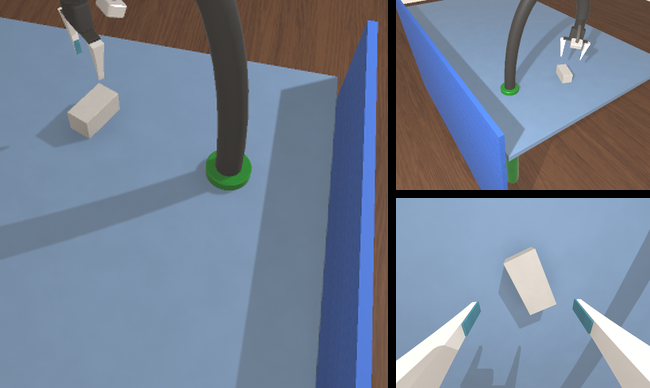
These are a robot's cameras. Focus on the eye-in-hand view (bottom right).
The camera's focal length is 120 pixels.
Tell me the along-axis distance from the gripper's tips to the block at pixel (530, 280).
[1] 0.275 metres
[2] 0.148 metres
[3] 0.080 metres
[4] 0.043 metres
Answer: [3]
